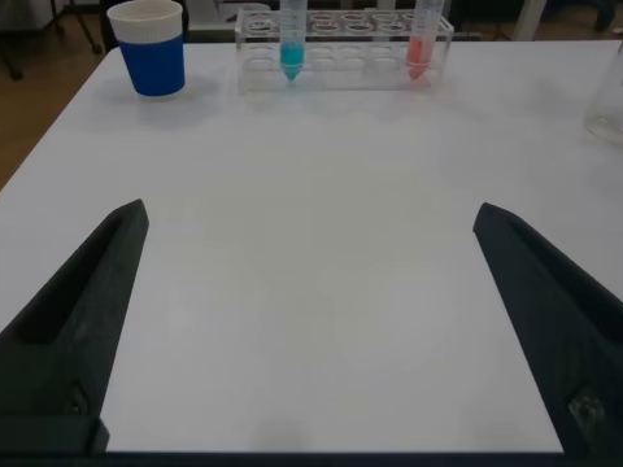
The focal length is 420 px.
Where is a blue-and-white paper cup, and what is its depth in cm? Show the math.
Pixel: (136, 36)
Opposite edges: (120, 49), (181, 47)
Span in pixels = sqrt((181 - 120)^2 + (49 - 47)^2) = 61 px
Actual span ≈ 6.3 cm
Depth = focal length * actual span / span in pixels = 420 * 6.3 / 61 = 43.4 cm
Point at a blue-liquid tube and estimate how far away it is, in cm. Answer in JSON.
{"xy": [290, 34], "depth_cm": 45.5}
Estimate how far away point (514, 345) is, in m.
0.255
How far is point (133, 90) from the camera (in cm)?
50.2
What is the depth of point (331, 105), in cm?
47.6
